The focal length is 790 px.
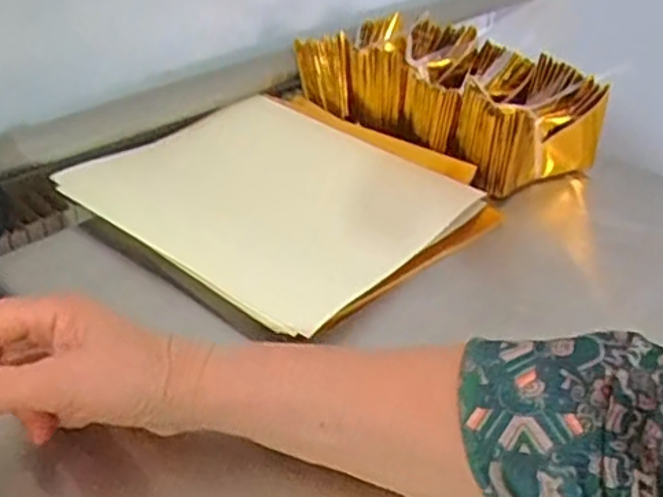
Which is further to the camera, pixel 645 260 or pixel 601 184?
pixel 601 184

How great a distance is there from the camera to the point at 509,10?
923 millimetres

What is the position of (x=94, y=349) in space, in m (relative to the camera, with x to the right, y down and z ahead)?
(-0.111, 0.047, 0.370)

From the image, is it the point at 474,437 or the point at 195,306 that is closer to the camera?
the point at 474,437

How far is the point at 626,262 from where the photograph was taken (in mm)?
555

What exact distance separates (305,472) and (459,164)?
30.0 centimetres

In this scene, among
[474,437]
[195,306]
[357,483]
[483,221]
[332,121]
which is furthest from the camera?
[332,121]

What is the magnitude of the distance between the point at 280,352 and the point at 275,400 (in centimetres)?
2.3

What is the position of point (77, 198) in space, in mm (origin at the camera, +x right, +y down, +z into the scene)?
(-186, -37, 577)

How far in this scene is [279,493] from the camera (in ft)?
1.302

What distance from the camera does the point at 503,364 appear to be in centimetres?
36.7

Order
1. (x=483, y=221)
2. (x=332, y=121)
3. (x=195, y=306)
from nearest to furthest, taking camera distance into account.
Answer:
(x=195, y=306) → (x=483, y=221) → (x=332, y=121)

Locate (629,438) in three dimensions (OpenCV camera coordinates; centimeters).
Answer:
(12.8, 8.2, 33.7)

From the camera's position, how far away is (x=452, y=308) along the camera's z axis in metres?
0.521

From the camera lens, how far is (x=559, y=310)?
0.528 metres

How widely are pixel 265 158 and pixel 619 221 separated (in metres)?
0.272

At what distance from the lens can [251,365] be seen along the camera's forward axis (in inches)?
14.77

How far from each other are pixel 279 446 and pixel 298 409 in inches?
1.26

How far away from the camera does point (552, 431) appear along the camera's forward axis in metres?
0.345

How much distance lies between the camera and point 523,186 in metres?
0.630

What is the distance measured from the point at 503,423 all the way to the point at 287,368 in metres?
0.103

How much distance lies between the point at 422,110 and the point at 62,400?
0.378m

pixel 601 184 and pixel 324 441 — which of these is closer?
pixel 324 441
